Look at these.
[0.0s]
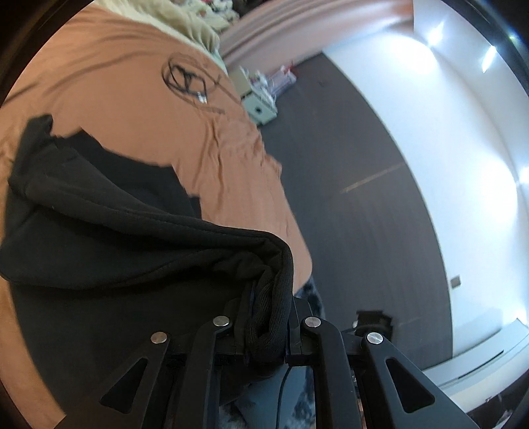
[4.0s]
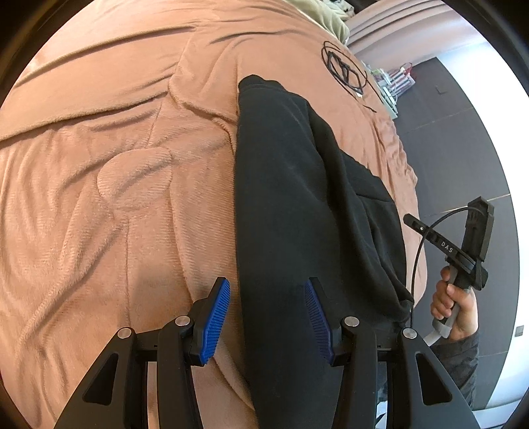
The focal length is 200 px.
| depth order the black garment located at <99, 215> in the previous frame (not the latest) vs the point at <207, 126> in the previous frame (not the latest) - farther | The point at <207, 126> in the previous frame (not the latest) |
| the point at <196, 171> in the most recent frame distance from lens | 13.9 cm |
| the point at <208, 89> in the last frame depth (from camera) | 15.7 cm |
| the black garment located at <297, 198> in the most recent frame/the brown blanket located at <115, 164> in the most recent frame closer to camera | The brown blanket |
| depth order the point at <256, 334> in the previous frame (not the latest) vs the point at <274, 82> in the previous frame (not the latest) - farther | The point at <274, 82> in the previous frame (not the latest) |
